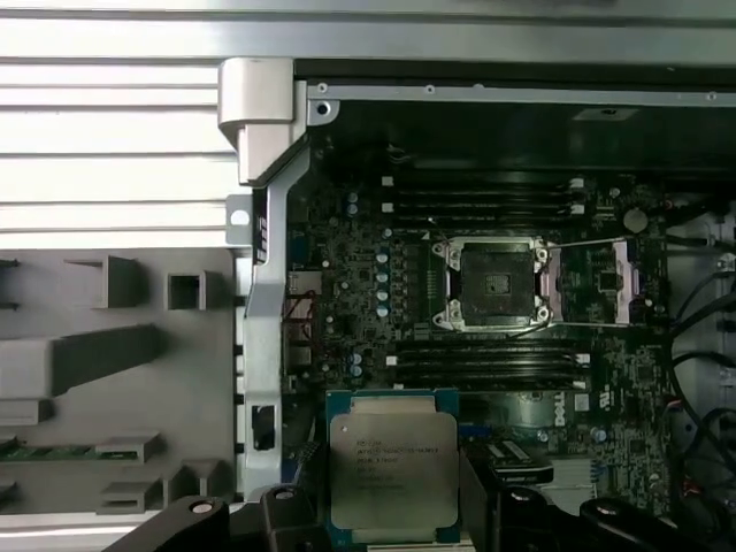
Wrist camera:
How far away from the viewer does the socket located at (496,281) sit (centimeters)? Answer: 36.0 cm.
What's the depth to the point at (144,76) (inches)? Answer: 14.7 in.
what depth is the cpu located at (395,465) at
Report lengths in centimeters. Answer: 15.1 cm.
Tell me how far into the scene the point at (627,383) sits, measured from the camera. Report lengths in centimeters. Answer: 36.4 cm.
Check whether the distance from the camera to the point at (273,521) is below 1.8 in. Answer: No.
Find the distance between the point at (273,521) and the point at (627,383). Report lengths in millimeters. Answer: 355 mm.
